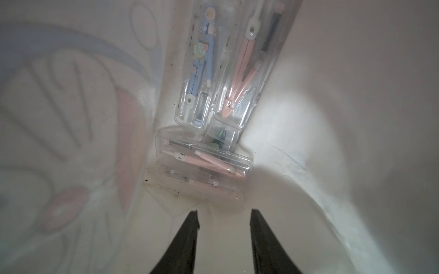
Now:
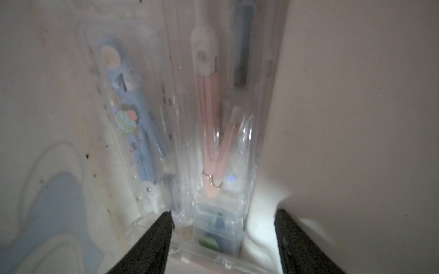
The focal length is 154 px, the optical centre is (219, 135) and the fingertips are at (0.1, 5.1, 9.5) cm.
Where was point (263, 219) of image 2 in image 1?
[252, 134]
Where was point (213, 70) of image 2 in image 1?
[254, 38]
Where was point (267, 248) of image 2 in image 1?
[249, 152]
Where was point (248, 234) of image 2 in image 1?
[239, 144]
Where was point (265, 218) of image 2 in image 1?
[253, 133]
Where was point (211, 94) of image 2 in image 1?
[249, 50]
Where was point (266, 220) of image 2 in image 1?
[253, 134]
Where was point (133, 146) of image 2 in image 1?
[195, 67]
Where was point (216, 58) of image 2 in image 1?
[257, 33]
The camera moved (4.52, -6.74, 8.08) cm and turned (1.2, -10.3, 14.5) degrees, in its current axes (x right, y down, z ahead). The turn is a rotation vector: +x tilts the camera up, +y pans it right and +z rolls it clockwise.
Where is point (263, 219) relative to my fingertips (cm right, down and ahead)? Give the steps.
Same point in image 1: (252, 134)
Lens distortion: small
With the camera's turn undone = (252, 134) rotated by (-1.2, 10.3, -14.5) degrees = (281, 125)
Disparity in y = 125 − 219 = -94 px
Pixels from centre = 125 − 135 = -10 px
Depth = (focal length × move down − pixels from centre × move ahead) ÷ disparity = (154 × (-6.74) − (-10) × 8.08) ÷ (-94) = (-1037.96 − (-80.8)) ÷ (-94) = -957.16 ÷ (-94) = 10.2 cm
Right of the camera ≈ 3.0 cm
Down from the camera ≈ 5.2 cm
From the fingertips = (right, down, depth) − fingertips = (3.0, 5.2, 10.2) − (0.1, 5.1, 9.5) = (2.9, 0.1, 0.7) cm
Is that point where the fingertips would close? maybe
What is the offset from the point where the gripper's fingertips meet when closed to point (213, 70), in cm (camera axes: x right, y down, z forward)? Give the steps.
Same point in image 1: (254, 38)
Lens distortion: small
With the camera's turn undone = (254, 38) rotated by (-1.2, 10.3, -14.5) degrees = (257, 29)
Disparity in x = 257 − 213 = 44 px
Pixels from centre = 257 − 219 = 38 px
Depth = (focal length × move right − pixels from centre × move ahead) ÷ disparity = (154 × 4.52 − 38 × 8.08) ÷ 44 = (696.08 − 307.04) ÷ 44 = 389.04 ÷ 44 = 8.8 cm
Right of the camera ≈ -0.4 cm
Down from the camera ≈ -3.5 cm
From the fingertips = (right, down, depth) − fingertips = (-0.4, -3.5, 8.8) − (0.1, 5.1, 9.5) = (-0.5, -8.6, -0.7) cm
Is that point where the fingertips would close? no
